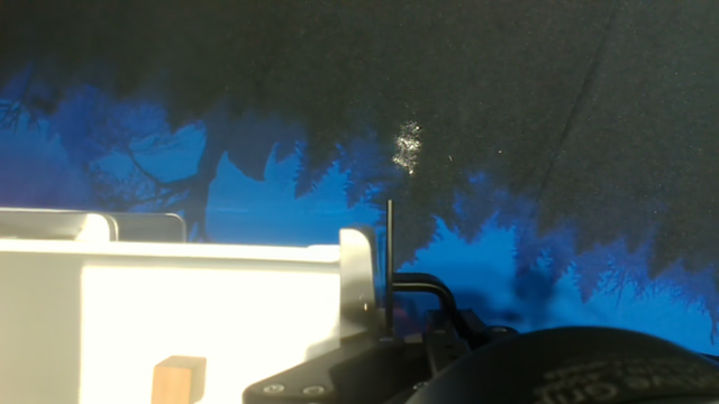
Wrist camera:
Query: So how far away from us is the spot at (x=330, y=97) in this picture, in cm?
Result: 37.7 cm.
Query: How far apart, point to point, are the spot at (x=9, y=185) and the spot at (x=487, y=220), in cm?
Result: 36.3 cm.
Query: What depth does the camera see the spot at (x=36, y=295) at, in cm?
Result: 29.3 cm.
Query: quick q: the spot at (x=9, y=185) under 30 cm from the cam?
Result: Nope.
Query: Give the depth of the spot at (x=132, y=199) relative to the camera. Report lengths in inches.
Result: 15.1 in.
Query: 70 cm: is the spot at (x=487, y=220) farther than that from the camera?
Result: Nope.
